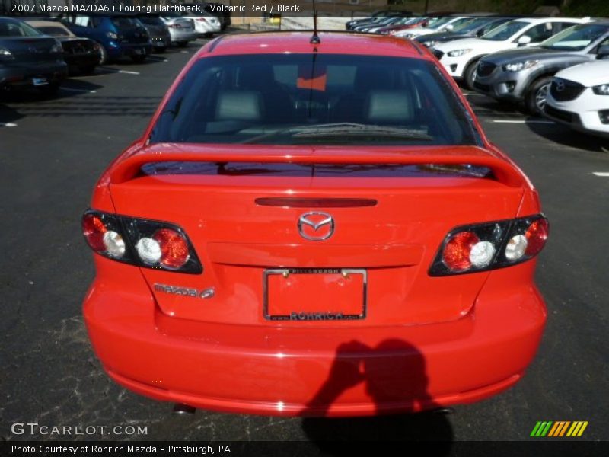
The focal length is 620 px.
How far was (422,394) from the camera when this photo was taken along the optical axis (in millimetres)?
2254

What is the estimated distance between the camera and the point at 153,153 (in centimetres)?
236

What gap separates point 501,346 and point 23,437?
2051 mm

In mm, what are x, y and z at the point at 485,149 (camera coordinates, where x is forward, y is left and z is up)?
(2734, -797, 347)

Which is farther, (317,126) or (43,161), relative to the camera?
(43,161)

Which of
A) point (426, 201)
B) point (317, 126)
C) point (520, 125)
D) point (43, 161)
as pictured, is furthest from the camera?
point (520, 125)

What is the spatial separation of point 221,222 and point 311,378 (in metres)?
0.63

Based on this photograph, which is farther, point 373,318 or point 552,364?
point 552,364

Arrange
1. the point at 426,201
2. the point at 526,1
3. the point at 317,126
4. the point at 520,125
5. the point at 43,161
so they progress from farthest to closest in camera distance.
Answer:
the point at 526,1 → the point at 520,125 → the point at 43,161 → the point at 317,126 → the point at 426,201

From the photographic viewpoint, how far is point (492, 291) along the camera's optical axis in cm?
234

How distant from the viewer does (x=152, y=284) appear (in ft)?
7.57

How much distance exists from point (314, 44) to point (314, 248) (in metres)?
1.60

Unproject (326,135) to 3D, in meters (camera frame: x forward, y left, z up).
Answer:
(2.73, -0.10, 0.41)

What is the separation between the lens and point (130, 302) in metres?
2.33

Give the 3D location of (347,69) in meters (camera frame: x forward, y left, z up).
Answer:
(3.19, -0.22, 0.81)

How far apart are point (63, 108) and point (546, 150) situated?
8447mm

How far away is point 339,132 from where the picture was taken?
277 centimetres

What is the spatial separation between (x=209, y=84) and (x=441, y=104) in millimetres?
1179

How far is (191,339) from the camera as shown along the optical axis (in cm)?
221

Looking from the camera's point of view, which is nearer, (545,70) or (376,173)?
(376,173)

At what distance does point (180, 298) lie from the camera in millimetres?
2289

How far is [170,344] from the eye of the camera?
220 cm

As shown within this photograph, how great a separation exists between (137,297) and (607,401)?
2268mm
